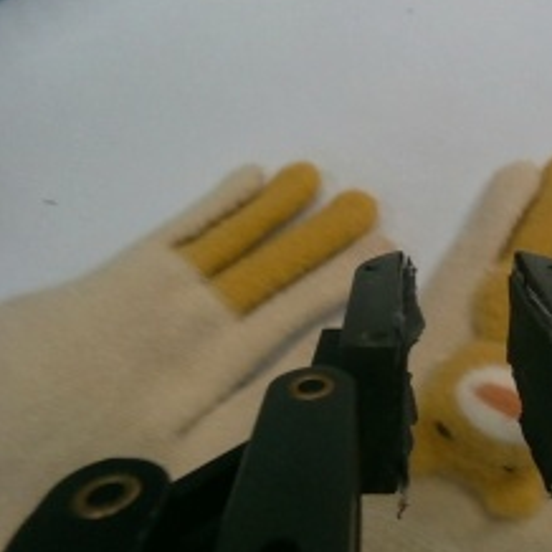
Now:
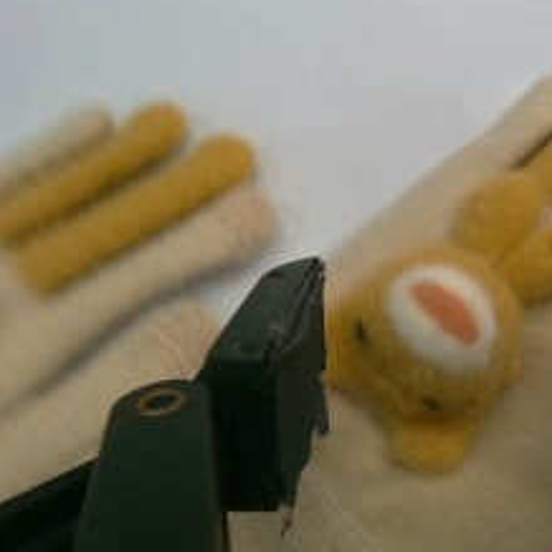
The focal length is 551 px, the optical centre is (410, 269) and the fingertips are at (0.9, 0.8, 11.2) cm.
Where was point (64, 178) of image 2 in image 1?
[239, 222]
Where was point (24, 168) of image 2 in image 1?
[209, 215]
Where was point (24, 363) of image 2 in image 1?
[232, 364]
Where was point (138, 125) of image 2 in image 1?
[286, 181]
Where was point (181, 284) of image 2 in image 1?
[336, 307]
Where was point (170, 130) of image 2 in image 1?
[311, 184]
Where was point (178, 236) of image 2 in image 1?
[330, 269]
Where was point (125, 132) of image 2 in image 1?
[277, 187]
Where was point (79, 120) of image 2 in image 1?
[241, 178]
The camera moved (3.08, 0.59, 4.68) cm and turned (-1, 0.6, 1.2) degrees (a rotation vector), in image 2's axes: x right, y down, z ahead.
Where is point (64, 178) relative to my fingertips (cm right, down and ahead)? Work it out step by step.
Same point in image 1: (239, 222)
Lens distortion: small
With the camera's turn undone = (239, 222) rotated by (1, -0.6, -1.2) degrees = (231, 216)
Shift in x = 231 − 64 = 167 px
Pixels from centre = 231 − 410 = -179 px
Depth = (focal length × move right − pixels from centre × move ahead) ÷ shift = (551 × 3.08 − (-179) × 4.68) ÷ 167 = (1697.08 − (-837.72)) ÷ 167 = 2534.8 ÷ 167 = 15.2 cm
Right of the camera = (x − centre x) × depth ÷ focal length = (64 − 410) × 15.2 ÷ 551 = -9.5 cm
Down from the camera = (y − centre y) × depth ÷ focal length = (178 − 269) × 15.2 ÷ 551 = -2.5 cm
From the fingertips = (right, down, depth) − fingertips = (-9.5, -2.5, 15.2) − (0.9, 0.8, 11.2) = (-10.4, -3.3, 4.0) cm
Is that point where the fingertips would close? no
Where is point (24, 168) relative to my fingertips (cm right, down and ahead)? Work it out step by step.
Same point in image 1: (209, 215)
Lens distortion: small
With the camera's turn undone = (209, 215) rotated by (1, -0.6, -1.2) degrees = (201, 209)
Shift in x = 201 − 24 = 177 px
Pixels from centre = 201 − 410 = -209 px
Depth = (focal length × move right − pixels from centre × move ahead) ÷ shift = (551 × 3.08 − (-209) × 4.68) ÷ 177 = (1697.08 − (-978.12)) ÷ 177 = 2675.2 ÷ 177 = 15.1 cm
Right of the camera = (x − centre x) × depth ÷ focal length = (24 − 410) × 15.1 ÷ 551 = -10.6 cm
Down from the camera = (y − centre y) × depth ÷ focal length = (168 − 269) × 15.1 ÷ 551 = -2.8 cm
From the fingertips = (right, down, depth) − fingertips = (-10.6, -2.8, 15.1) − (0.9, 0.8, 11.2) = (-11.5, -3.6, 3.9) cm
Is that point where the fingertips would close? no
